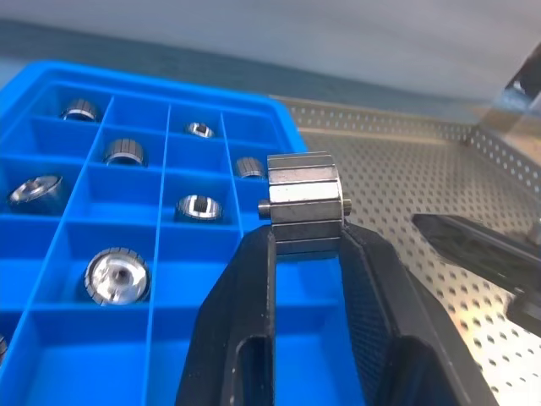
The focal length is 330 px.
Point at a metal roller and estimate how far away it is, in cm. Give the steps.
Location: (307, 206)
Edge pixels: (300, 154), (308, 252)
Size in the image = sqrt((308 - 300)^2 + (252 - 154)^2) = 98 px
Real size: about 3.2 cm
Depth = focal length * real size / size in the image = 330 * 3.2 / 98 = 10.8 cm
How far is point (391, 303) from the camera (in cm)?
6.3
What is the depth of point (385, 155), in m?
0.471
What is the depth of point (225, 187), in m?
0.263
